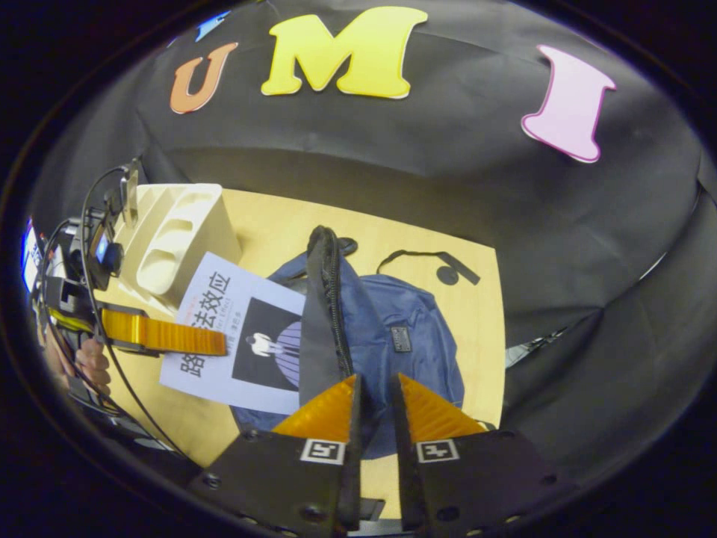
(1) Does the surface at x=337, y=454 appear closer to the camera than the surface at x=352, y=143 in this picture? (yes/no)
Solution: Yes.
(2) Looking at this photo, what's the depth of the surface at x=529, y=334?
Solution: 73.7 centimeters.
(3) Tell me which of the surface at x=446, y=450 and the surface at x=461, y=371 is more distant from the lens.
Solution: The surface at x=461, y=371.
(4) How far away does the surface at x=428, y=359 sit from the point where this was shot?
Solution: 33.8 centimeters.
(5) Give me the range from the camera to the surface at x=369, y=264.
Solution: 54.8 centimeters.
